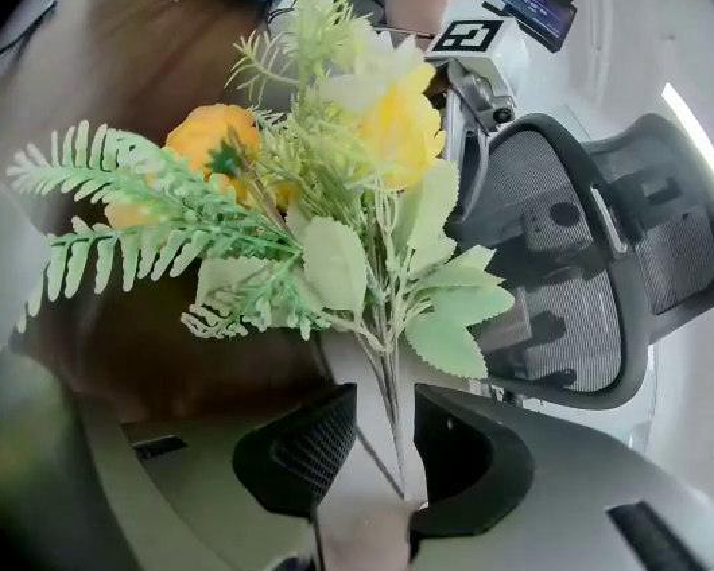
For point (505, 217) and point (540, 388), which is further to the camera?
point (505, 217)

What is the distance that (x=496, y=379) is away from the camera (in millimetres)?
300

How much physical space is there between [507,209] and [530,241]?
0.236 ft

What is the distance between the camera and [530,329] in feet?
0.834

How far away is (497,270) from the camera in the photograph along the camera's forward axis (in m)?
0.308

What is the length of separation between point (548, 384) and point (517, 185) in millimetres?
331

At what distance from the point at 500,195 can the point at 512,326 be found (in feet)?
0.760

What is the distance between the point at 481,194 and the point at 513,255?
0.134m

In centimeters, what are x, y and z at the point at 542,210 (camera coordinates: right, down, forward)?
(27.8, -11.7, 22.8)

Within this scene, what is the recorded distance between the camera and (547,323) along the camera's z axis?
228mm

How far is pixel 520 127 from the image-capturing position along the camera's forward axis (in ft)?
0.775

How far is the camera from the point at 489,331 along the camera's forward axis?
32.6 cm

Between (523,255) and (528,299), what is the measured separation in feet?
0.239

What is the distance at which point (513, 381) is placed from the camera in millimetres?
270

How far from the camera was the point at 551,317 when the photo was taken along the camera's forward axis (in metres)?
0.222

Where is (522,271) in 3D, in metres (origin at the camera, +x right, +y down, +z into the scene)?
(0.263, -0.024, 0.267)

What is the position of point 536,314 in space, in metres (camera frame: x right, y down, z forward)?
(0.277, 0.045, 0.245)

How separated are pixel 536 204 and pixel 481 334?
253 mm

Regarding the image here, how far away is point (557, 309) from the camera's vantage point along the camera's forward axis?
21.5 centimetres
